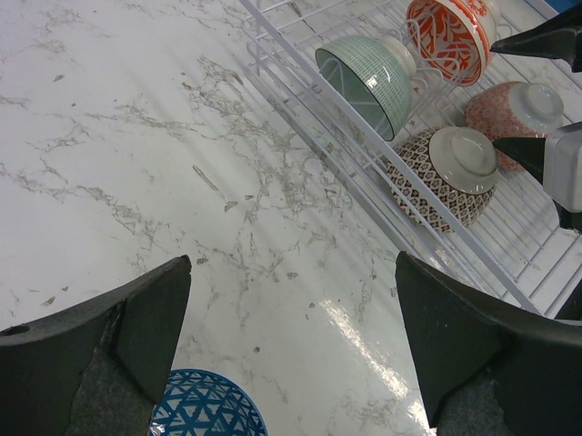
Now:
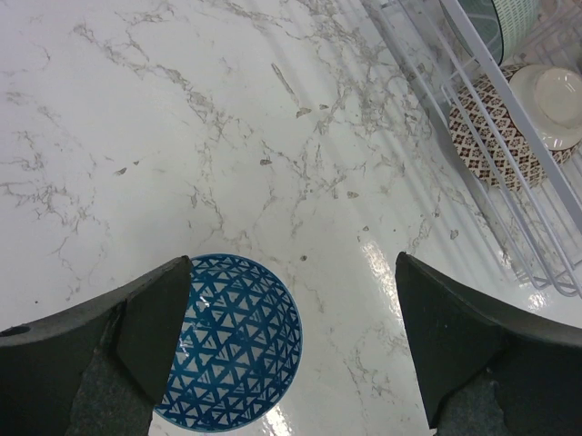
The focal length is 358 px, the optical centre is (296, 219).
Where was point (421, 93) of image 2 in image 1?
[335, 168]
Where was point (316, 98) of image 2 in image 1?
[240, 190]
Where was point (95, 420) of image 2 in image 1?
on the gripper
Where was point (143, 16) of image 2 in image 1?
[57, 142]
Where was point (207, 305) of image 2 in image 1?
[162, 430]
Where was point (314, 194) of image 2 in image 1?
[255, 283]
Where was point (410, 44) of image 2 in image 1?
[316, 127]
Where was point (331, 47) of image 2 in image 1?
[246, 142]
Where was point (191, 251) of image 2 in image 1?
hidden
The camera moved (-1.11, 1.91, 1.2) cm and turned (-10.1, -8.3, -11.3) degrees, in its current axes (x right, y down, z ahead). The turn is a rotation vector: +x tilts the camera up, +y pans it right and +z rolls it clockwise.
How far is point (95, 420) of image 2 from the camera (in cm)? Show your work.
In image 1: it moves with the camera, so can't triangulate
Depth by eye ≈ 8.0 cm
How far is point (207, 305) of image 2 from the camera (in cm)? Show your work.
In image 1: (162, 430)
Lens distortion: small
With the camera's turn undone = (162, 430) rotated by (10.1, 8.3, 11.3) degrees = (198, 324)
Parallax in y = 324 - 305 = 19 px
Pixels from centre = 324 - 219 = 105 px
Depth = (focal length * move down - pixels from centre * move ahead) / parallax = (358 * 1.91 - 105 * 1.2) / 19 = (683.78 - 126) / 19 = 557.78 / 19 = 29.4 cm
